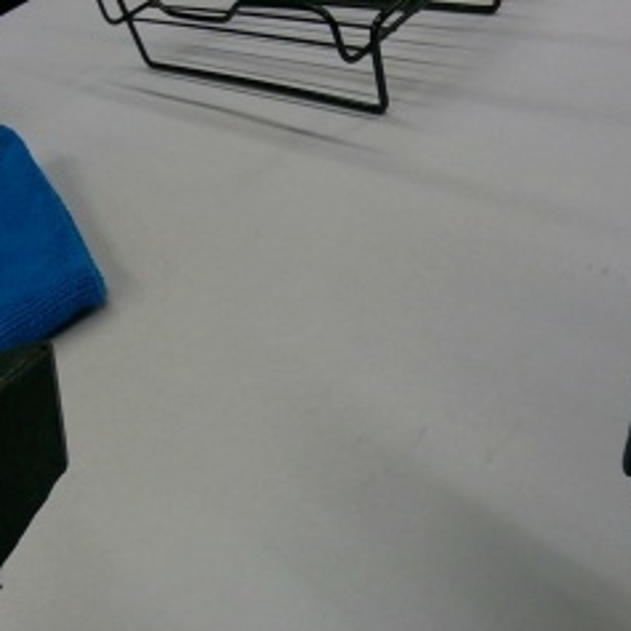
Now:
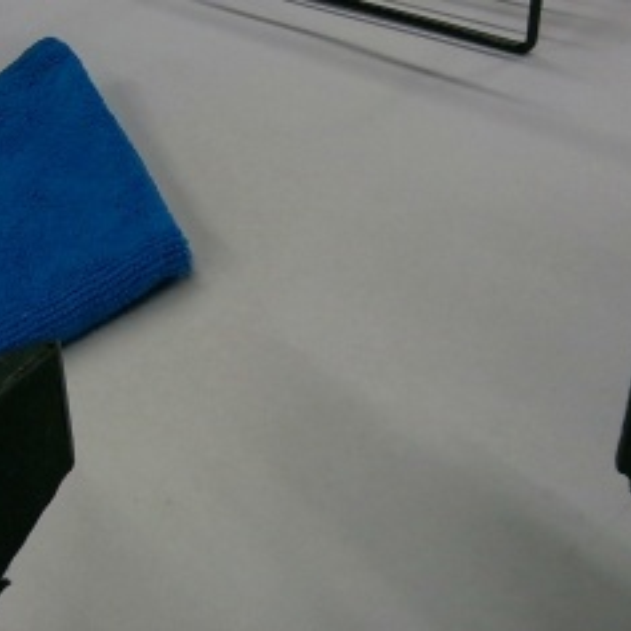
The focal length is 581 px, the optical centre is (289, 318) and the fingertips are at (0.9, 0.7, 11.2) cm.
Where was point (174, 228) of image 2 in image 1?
[90, 267]
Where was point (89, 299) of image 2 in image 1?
[17, 326]
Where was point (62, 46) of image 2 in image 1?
[9, 131]
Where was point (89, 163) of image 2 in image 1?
[26, 222]
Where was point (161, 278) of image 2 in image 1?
[78, 307]
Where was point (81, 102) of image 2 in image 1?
[23, 174]
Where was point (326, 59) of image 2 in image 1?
[225, 128]
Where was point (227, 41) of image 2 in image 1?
[149, 118]
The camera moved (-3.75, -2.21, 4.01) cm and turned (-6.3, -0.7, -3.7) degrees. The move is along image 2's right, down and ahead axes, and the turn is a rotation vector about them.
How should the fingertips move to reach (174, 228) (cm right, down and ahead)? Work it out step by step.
Match in image 1: (90, 267)
Lens distortion: small
Without the rotation = (90, 267) rotated by (6.3, 0.7, 3.7) degrees = (100, 189)
Shift in x = 100 - 174 = -74 px
Pixels from centre = 100 - 289 = -189 px
Depth = (focal length * move right - pixels from centre * move ahead) / shift = (581 * (-3.75) - (-189) * 4.01) / (-74) = (-2178.75 - (-757.89)) / (-74) = -1420.86 / (-74) = 19.2 cm
Right of the camera = (x - centre x) * depth / focal length = (174 - 289) * 19.2 / 581 = -3.8 cm
Down from the camera = (y - centre y) * depth / focal length = (228 - 318) * 19.2 / 581 = -3.0 cm
From the fingertips = (right, down, depth) - fingertips = (-3.8, -3.0, 19.2) - (0.9, 0.7, 11.2) = (-4.7, -3.7, 8.0) cm
Between the fingers? no
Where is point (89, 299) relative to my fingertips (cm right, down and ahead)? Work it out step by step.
Match in image 1: (17, 326)
Lens distortion: small
Without the rotation = (17, 326) rotated by (6.3, 0.7, 3.7) degrees = (26, 245)
Shift in x = 26 - 89 = -63 px
Pixels from centre = 26 - 289 = -263 px
Depth = (focal length * move right - pixels from centre * move ahead) / shift = (581 * (-3.75) - (-263) * 4.01) / (-63) = (-2178.75 - (-1054.63)) / (-63) = -1124.12 / (-63) = 17.8 cm
Right of the camera = (x - centre x) * depth / focal length = (89 - 289) * 17.8 / 581 = -6.1 cm
Down from the camera = (y - centre y) * depth / focal length = (299 - 318) * 17.8 / 581 = -0.6 cm
From the fingertips = (right, down, depth) - fingertips = (-6.1, -0.6, 17.8) - (0.9, 0.7, 11.2) = (-7.0, -1.3, 6.6) cm
Between the fingers? no
